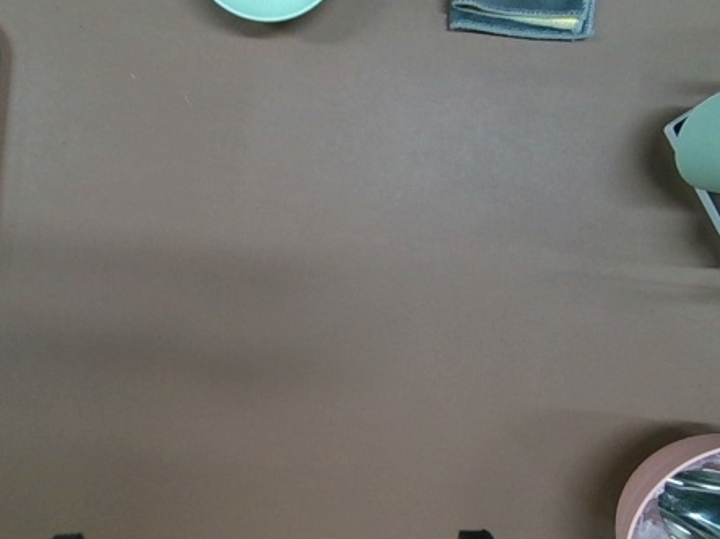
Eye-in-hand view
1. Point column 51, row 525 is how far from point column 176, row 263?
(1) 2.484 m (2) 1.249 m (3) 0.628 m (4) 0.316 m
(4) 0.316 m
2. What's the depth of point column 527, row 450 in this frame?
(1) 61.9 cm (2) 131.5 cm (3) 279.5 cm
(1) 61.9 cm
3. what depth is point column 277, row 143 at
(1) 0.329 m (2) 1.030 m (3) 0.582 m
(3) 0.582 m
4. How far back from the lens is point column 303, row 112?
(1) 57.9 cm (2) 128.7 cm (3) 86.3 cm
(1) 57.9 cm
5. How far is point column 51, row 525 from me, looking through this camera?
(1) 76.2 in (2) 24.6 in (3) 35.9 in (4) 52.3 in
(2) 24.6 in
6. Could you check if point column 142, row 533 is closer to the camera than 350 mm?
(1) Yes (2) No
(2) No
